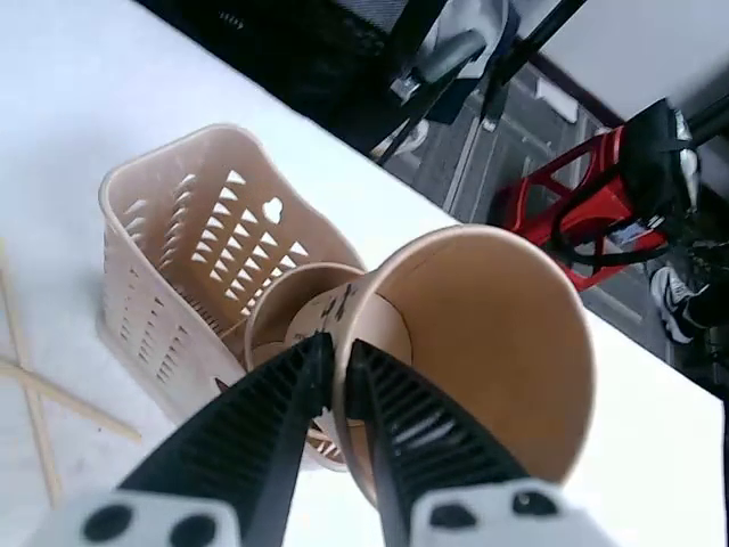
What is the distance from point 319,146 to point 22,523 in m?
0.35

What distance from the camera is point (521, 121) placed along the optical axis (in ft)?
6.18

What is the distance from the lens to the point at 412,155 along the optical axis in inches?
62.11

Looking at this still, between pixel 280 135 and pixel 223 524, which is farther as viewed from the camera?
pixel 280 135

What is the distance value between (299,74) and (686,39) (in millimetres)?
1635

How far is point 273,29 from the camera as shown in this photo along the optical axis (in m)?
0.64

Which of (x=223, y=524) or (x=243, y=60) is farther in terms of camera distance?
(x=243, y=60)

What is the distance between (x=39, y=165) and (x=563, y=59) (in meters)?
1.99

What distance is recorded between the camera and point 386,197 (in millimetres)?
488

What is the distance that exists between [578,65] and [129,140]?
1937 mm

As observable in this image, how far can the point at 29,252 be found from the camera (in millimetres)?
330

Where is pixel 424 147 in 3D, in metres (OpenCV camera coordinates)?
(0.207, -0.369, 1.614)

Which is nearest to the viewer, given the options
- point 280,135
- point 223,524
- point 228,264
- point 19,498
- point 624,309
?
point 223,524

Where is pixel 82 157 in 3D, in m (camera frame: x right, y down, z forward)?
(-0.203, -0.080, 0.383)

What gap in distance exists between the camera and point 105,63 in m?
0.43

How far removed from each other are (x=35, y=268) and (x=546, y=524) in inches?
13.44

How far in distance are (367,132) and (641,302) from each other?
4.782ft

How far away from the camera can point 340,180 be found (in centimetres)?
47.4

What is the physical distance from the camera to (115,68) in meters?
0.43

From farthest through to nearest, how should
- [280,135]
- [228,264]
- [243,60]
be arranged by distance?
[243,60], [280,135], [228,264]

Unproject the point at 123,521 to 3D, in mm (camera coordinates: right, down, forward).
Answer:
(-33, 36, 73)

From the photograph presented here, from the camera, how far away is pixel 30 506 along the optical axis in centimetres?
27.1

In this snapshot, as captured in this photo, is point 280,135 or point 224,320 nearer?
point 224,320
